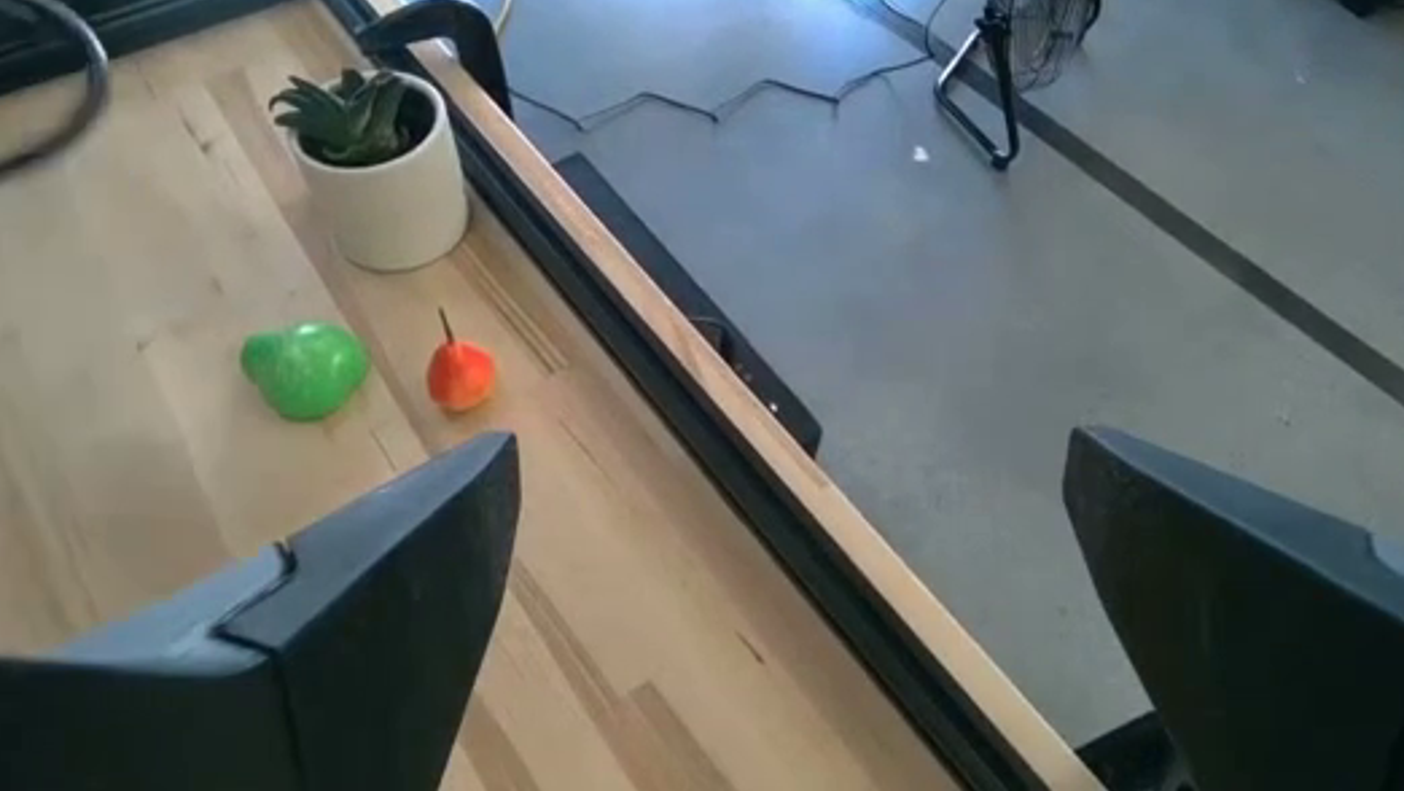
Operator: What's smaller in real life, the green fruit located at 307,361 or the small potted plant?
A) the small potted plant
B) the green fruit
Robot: B)
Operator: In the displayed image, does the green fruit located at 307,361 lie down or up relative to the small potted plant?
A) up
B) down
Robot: B)
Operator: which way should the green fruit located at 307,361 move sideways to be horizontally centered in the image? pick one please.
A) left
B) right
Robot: B)
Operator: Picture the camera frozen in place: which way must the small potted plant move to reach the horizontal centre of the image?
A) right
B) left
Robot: A)
